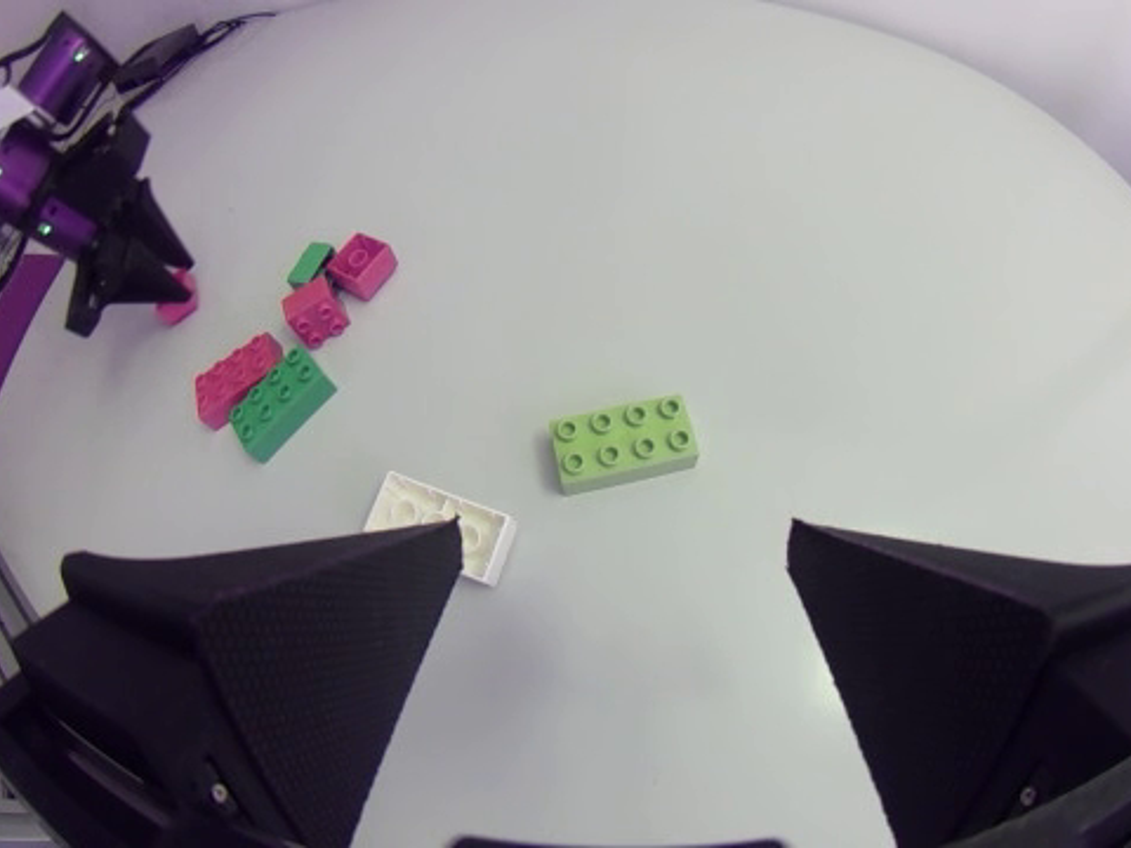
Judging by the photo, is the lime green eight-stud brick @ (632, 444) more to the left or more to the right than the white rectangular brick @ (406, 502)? right
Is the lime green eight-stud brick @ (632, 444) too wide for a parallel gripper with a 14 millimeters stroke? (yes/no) Yes.
